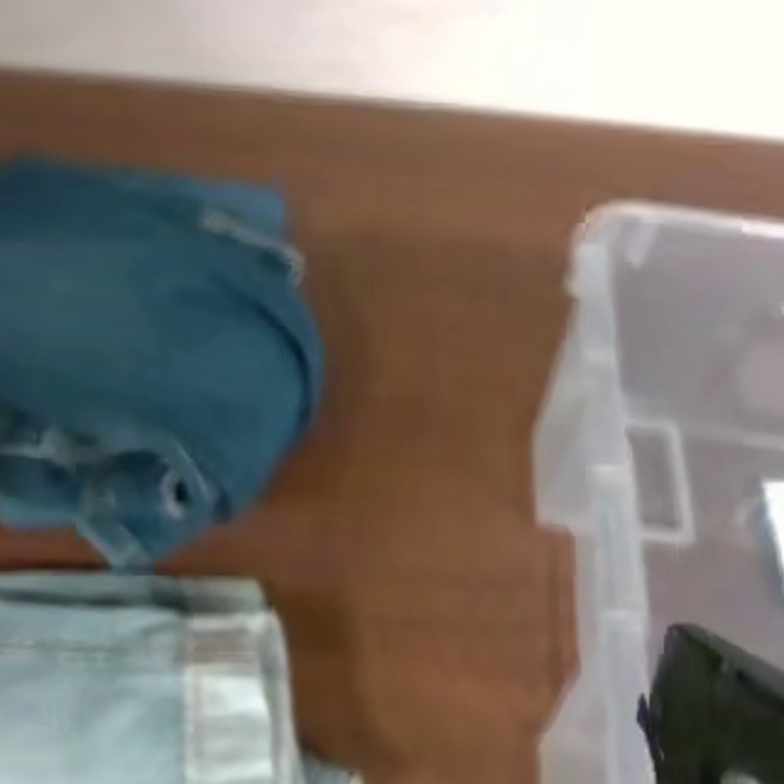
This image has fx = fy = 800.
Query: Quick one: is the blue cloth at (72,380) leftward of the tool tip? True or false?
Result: true
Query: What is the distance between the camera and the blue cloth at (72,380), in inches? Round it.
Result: About 14 inches from the camera.
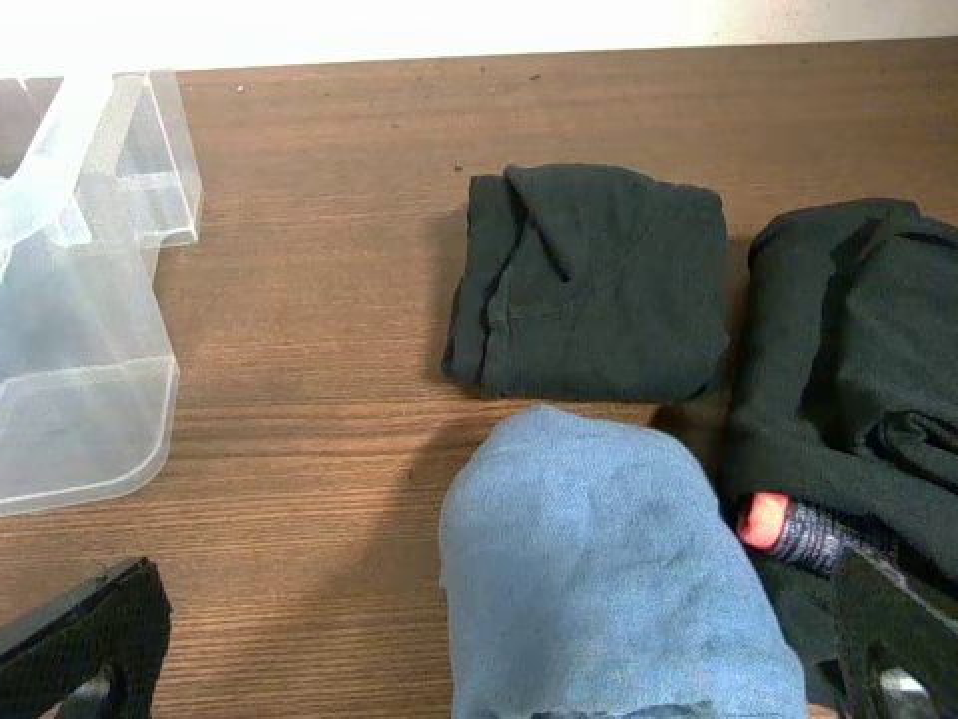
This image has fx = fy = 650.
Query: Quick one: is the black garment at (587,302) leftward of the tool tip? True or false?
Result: false
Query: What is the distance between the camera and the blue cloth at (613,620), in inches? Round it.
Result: About 6 inches from the camera.
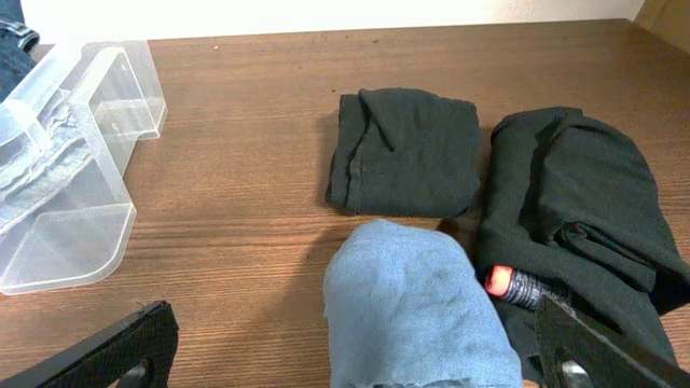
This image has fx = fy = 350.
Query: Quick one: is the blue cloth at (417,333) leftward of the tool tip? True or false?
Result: false
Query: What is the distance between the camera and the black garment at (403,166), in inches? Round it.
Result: About 11 inches from the camera.
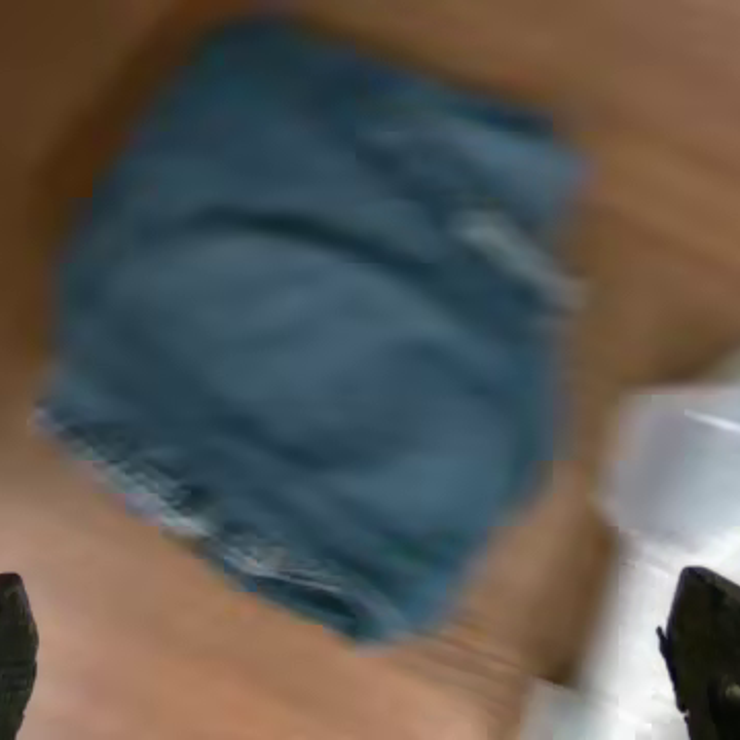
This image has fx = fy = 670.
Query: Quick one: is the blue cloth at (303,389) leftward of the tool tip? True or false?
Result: true
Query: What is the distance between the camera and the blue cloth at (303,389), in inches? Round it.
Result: About 12 inches from the camera.
